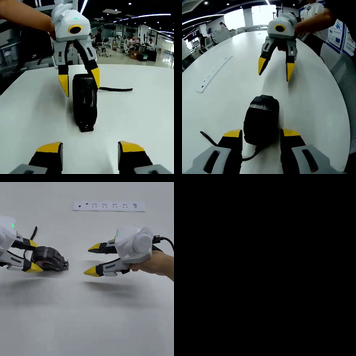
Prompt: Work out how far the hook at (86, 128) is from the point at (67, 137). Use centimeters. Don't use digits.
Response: Four centimetres

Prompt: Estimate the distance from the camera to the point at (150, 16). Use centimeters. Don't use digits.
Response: Three hundred ninety-three centimetres

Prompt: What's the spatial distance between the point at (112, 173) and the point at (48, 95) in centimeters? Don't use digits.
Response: Twenty-six centimetres

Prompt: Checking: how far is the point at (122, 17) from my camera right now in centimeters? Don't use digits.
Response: Four hundred ninety-nine centimetres

